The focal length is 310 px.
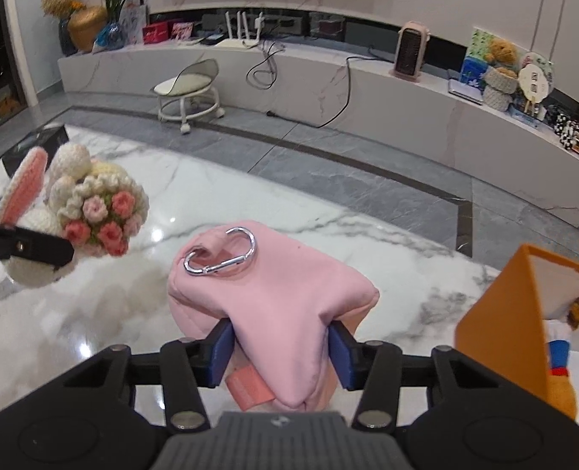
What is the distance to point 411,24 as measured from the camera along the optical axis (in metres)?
0.957

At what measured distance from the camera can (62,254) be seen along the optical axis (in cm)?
15.6

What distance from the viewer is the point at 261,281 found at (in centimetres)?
15.5

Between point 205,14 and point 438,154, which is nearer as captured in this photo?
point 438,154

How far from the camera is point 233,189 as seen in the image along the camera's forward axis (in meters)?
0.390

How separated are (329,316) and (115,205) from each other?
139 millimetres

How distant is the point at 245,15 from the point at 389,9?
695 millimetres

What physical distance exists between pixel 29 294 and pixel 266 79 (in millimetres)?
1321

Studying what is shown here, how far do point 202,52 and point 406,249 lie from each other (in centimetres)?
147.5

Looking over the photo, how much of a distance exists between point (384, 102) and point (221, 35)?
0.917 meters

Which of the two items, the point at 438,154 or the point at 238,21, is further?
the point at 238,21

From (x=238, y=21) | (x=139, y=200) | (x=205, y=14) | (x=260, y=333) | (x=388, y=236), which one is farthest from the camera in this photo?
(x=205, y=14)

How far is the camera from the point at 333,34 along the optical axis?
52.23 inches

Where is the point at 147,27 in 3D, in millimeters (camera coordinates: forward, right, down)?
(1512, -853, -1291)

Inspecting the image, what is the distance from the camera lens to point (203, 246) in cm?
16.2

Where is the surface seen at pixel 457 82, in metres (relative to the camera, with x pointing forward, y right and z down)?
(1.144, 0.733, -0.676)

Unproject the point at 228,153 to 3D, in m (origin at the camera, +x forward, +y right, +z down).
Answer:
(1.206, -0.237, -0.320)

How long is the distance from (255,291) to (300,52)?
1396mm

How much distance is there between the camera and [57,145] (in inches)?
17.67

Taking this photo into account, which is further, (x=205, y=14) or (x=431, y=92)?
(x=205, y=14)

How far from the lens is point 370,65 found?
118.6cm

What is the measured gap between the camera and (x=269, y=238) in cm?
16.8

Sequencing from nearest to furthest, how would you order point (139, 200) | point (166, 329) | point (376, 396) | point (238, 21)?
point (376, 396), point (139, 200), point (166, 329), point (238, 21)
